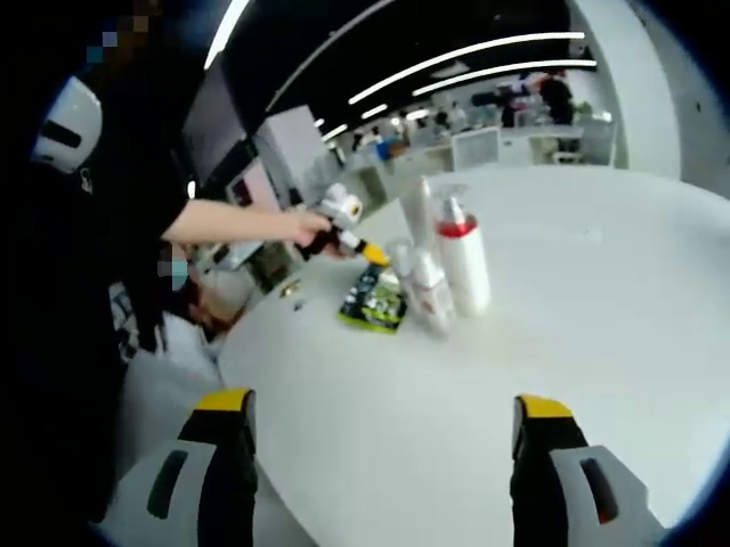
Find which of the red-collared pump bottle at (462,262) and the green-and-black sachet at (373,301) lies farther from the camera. green-and-black sachet
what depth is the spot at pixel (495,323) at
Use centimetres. 27.8
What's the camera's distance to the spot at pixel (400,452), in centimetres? 19.3
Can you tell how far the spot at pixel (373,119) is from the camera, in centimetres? 441.9
